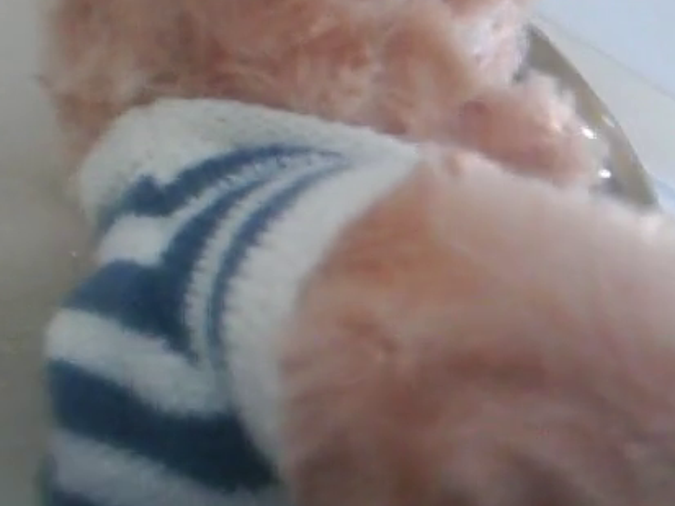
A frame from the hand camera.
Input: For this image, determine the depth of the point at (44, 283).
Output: 20 centimetres
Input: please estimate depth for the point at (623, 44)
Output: 70 centimetres
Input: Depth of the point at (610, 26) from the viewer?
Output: 67 centimetres
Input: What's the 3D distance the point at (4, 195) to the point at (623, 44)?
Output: 61 centimetres
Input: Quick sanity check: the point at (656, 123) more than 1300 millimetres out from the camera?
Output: no
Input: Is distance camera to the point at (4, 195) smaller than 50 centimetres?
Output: yes
